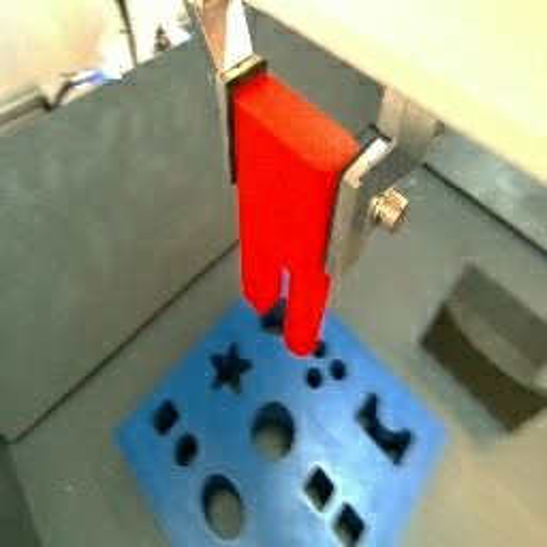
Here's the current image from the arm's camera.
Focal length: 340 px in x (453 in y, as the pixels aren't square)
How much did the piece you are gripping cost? I can't tell its cost from the photo.
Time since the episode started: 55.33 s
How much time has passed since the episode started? 55.33 seconds have passed since the episode started.
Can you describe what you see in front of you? A red piece with two prongs at its lower end is held between metal gripper fingers. Below it, a blue board with cutouts of various shapes, including a star, ovals and diamonds, rests on a grey surface. Grey walls rise around it, and a dark block sits off to the right.
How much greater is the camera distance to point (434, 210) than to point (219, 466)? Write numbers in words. Twenty-three centimetres
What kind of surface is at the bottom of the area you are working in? A plain grey surface.
